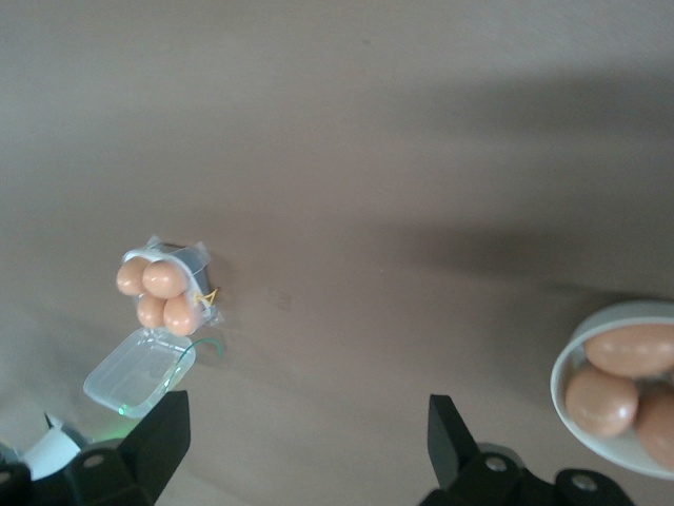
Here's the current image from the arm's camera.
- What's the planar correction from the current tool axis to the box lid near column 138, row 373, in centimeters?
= left by 22.1, then down by 11.4
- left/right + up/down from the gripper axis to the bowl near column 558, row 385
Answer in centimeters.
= right by 16.6, then down by 4.6
